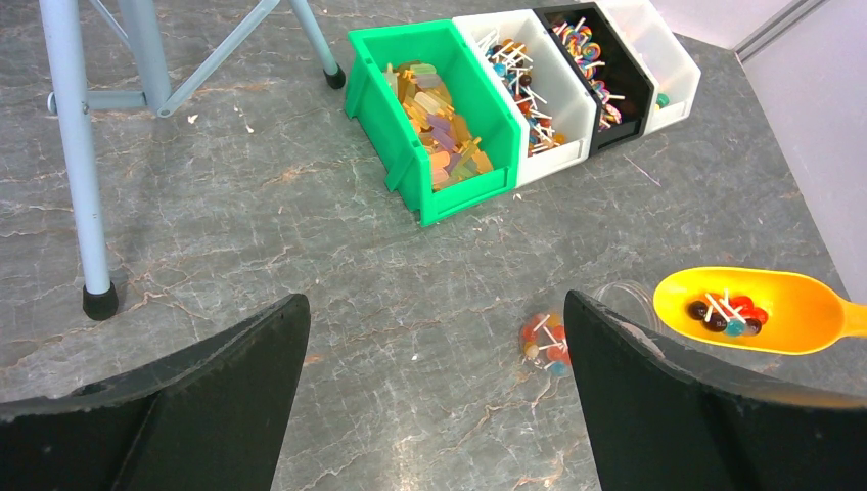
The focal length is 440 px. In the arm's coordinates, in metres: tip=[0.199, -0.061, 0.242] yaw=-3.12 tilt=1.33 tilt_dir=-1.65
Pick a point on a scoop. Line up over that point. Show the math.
Scoop: at (814, 317)
Spot straight below the gripper: (330, 387)
Error right in the image ≈ 0.316 m
Error up in the image ≈ 0.037 m
Image right, in the arm's axes = (cos(yaw), sin(yaw)) = (cos(-3.12), sin(-3.12)) = (-1.000, -0.022)
Image up, in the arm's axes = (-sin(yaw), cos(yaw)) = (0.022, -1.000)
Move = error right * image right + error up * image up = 0.316 * (-1.000, -0.022) + 0.037 * (0.022, -1.000) = (-0.315, -0.044) m
New position = tip + move = (0.199, -0.061) + (-0.315, -0.044) = (-0.116, -0.105) m
Distance to move = sqrt((-0.315)^2 + (-0.044)^2) = 0.318 m
Lined up already (within 0.02 m)? 0.318 >= 0.02, so no
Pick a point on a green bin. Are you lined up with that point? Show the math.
Green bin: at (428, 41)
Spot straight below the gripper: (330, 387)
Error right in the image ≈ 0.057 m
Error up in the image ≈ 0.328 m
Image right, in the arm's axes = (cos(yaw), sin(yaw)) = (cos(-3.12), sin(-3.12)) = (-1.000, -0.022)
Image up, in the arm's axes = (-sin(yaw), cos(yaw)) = (0.022, -1.000)
Move = error right * image right + error up * image up = 0.057 * (-1.000, -0.022) + 0.328 * (0.022, -1.000) = (-0.050, -0.329) m
New position = tip + move = (0.199, -0.061) + (-0.050, -0.329) = (0.149, -0.390) m
Distance to move = sqrt((-0.050)^2 + (-0.329)^2) = 0.333 m
Lined up (within 0.02 m)? 0.333 >= 0.02, so no
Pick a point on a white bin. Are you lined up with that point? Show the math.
White bin: at (569, 107)
Spot straight below the gripper: (330, 387)
Error right in the image ≈ 0.235 m
Error up in the image ≈ 0.310 m
Image right, in the arm's axes = (cos(yaw), sin(yaw)) = (cos(-3.12), sin(-3.12)) = (-1.000, -0.022)
Image up, in the arm's axes = (-sin(yaw), cos(yaw)) = (0.022, -1.000)
Move = error right * image right + error up * image up = 0.235 * (-1.000, -0.022) + 0.310 * (0.022, -1.000) = (-0.228, -0.315) m
New position = tip + move = (0.199, -0.061) + (-0.228, -0.315) = (-0.029, -0.376) m
Distance to move = sqrt((-0.228)^2 + (-0.315)^2) = 0.389 m
Lined up (within 0.02 m)? 0.389 >= 0.02, so no
